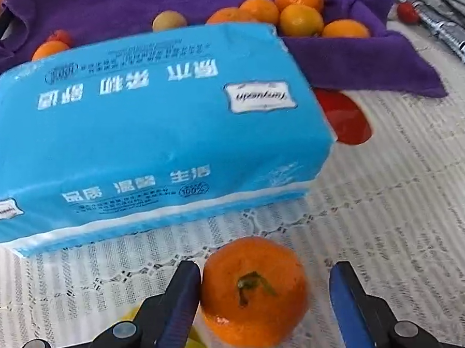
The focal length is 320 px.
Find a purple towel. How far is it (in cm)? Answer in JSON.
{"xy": [111, 0], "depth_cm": 24.9}
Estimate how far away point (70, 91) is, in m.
0.108
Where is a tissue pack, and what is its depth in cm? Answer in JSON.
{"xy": [126, 135], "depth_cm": 10.3}
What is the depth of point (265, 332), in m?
0.104
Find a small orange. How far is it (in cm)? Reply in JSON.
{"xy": [255, 294], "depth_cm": 10.2}
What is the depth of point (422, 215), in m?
0.173
